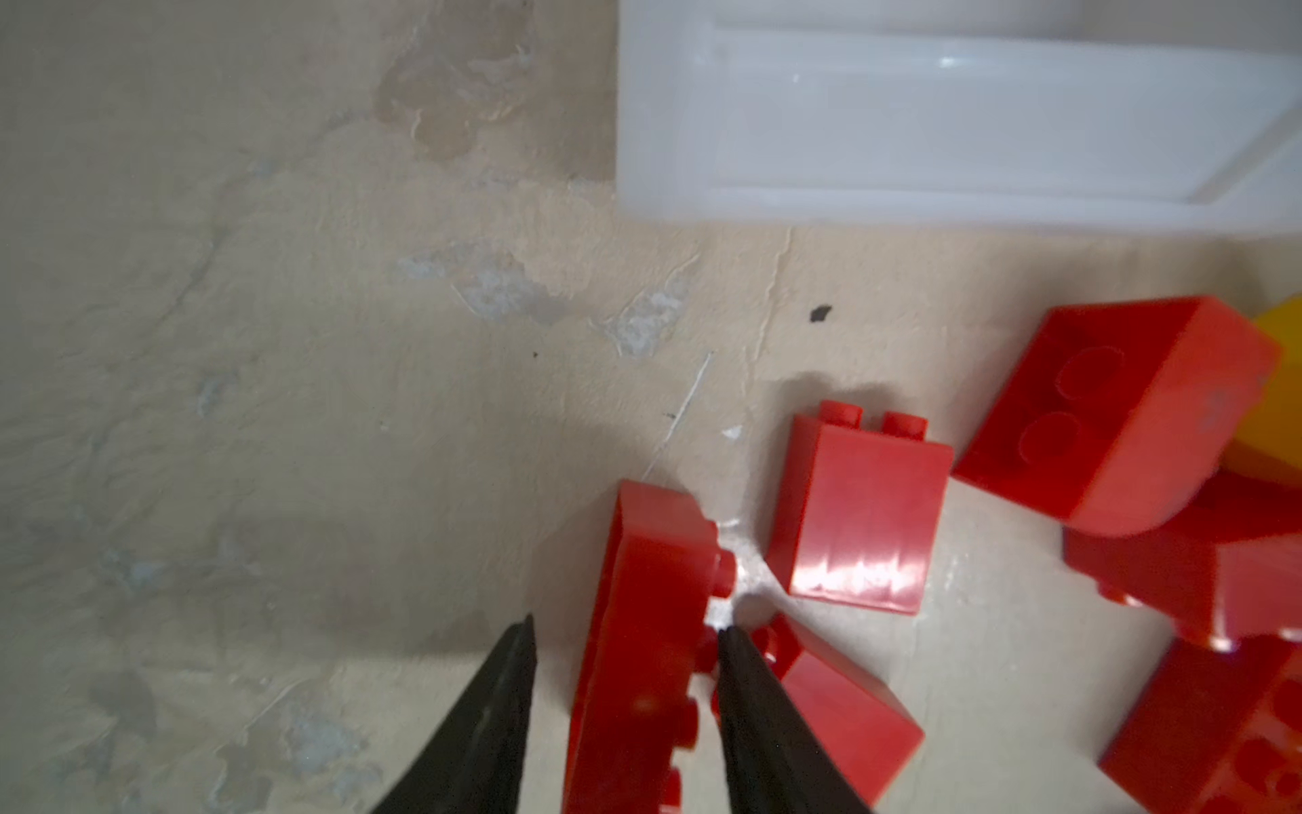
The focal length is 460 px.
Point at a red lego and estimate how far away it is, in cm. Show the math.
Pixel: (861, 496)
Edge pixels: (841, 603), (874, 432)
Size in pixels = √((874 − 841)² + (603 − 432)²) = 174 px
Physical size ≈ 3.8 cm
Depth = focal length × physical size ÷ size in pixels = 460 × 3.8 ÷ 174 = 10.0 cm
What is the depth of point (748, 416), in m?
0.116
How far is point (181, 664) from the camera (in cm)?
11.7
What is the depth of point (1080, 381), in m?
0.101
